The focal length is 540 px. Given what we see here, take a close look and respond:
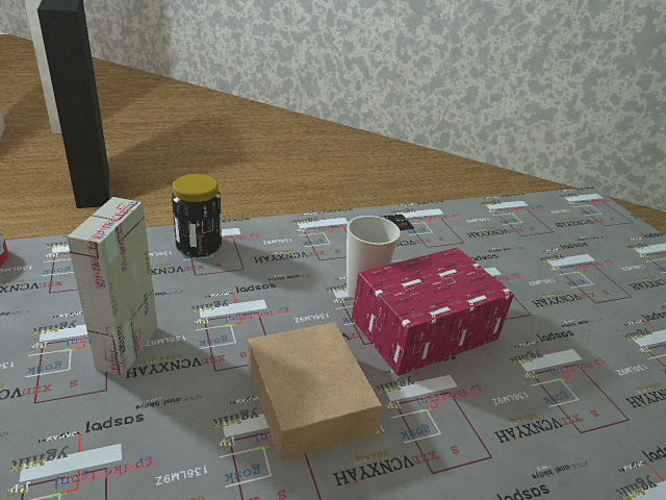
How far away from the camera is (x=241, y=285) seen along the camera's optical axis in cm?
80.9

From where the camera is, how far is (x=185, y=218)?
2.665 feet

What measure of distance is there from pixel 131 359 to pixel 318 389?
241 mm

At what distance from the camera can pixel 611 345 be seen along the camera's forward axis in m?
0.776

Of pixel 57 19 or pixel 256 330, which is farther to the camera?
pixel 57 19

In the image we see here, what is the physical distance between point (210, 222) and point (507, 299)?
0.449 metres

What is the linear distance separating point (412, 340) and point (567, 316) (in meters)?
0.310

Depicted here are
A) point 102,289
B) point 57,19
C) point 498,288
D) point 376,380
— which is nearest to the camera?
point 102,289

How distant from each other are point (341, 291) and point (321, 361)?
0.208 metres

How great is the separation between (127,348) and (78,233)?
6.45 inches

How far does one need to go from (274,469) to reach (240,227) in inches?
18.75

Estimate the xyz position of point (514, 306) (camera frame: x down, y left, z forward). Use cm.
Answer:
(8.8, -28.1, 83.0)

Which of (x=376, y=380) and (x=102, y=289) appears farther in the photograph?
(x=376, y=380)

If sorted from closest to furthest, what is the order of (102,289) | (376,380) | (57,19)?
(102,289)
(376,380)
(57,19)

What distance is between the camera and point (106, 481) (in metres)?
0.534

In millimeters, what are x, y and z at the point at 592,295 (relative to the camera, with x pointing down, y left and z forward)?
(74, -423, 874)

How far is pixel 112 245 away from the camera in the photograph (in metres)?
0.563

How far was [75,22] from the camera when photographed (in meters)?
1.888

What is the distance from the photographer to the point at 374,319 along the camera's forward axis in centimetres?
71.2

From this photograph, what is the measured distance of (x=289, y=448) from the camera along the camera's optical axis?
0.564 meters

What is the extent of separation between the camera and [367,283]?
2.321 ft

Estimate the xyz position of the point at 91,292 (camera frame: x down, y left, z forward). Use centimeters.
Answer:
(4.5, 26.1, 57.8)
